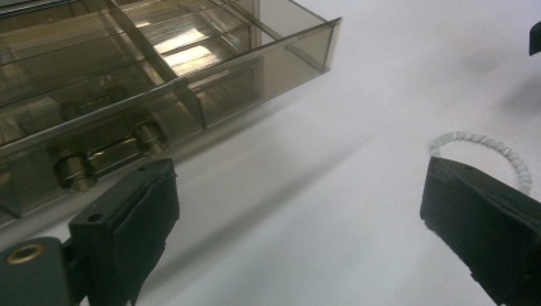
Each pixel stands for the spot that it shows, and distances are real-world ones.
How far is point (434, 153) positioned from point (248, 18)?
0.539 ft

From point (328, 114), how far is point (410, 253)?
4.76 inches

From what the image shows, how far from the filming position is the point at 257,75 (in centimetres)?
12.1

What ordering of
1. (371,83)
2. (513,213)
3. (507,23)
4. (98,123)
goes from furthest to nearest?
1. (507,23)
2. (371,83)
3. (98,123)
4. (513,213)

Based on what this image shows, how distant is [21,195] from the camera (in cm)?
8.9

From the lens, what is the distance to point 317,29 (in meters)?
0.12

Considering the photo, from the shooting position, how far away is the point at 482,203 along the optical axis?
0.216 ft

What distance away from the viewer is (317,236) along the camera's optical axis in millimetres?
162

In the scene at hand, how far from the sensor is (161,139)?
3.88 inches

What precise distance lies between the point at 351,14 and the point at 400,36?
0.237 feet

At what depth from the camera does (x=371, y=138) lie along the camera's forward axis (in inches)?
8.40

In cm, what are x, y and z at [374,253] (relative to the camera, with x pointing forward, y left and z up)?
(15.5, -5.8, -5.6)

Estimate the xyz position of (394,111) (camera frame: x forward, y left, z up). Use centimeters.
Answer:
(23.4, -10.5, 3.6)

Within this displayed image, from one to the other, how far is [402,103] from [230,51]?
15.3 centimetres

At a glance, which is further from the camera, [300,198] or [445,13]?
[445,13]

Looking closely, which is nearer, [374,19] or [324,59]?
[324,59]

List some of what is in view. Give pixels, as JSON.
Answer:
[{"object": "bracelet", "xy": [485, 140]}]

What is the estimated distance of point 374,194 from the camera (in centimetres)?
18.1
